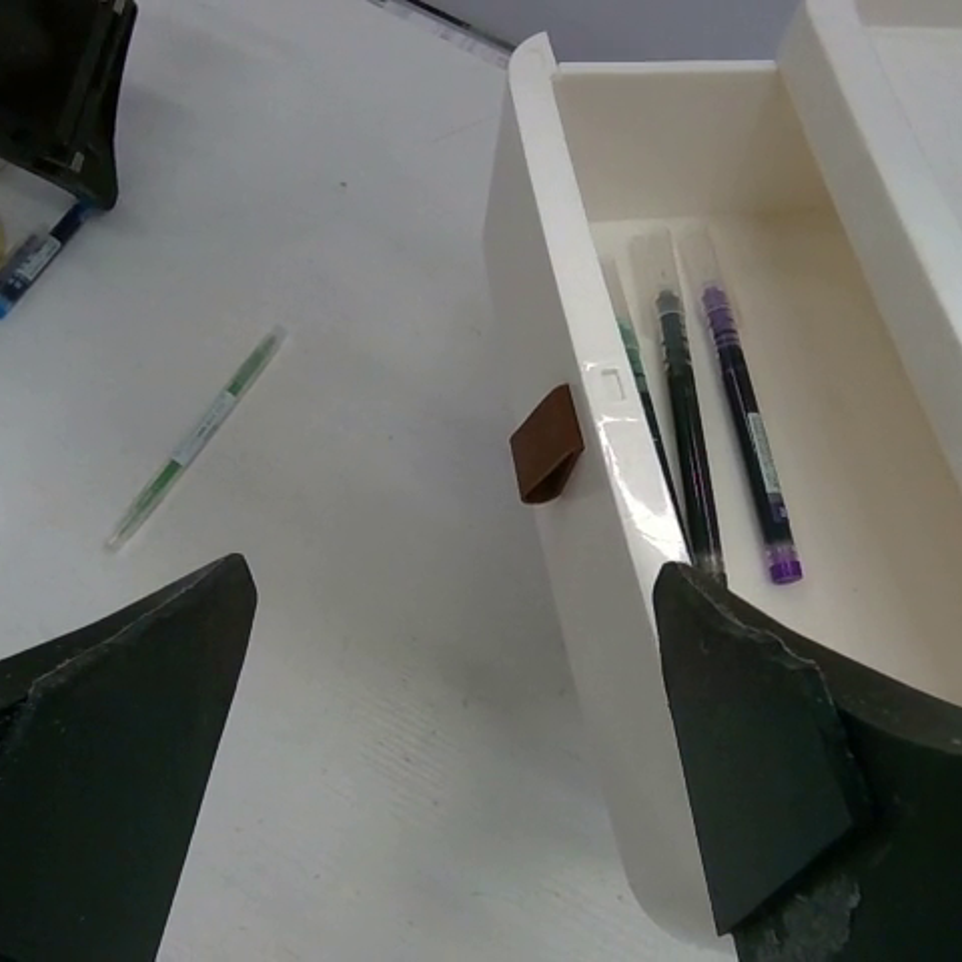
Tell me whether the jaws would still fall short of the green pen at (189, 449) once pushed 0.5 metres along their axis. No.
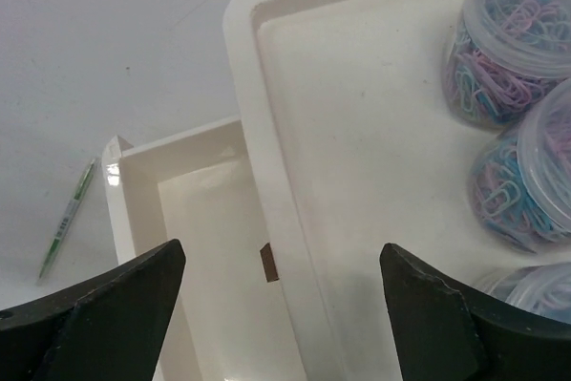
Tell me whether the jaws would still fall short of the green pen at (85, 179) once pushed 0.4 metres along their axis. No.
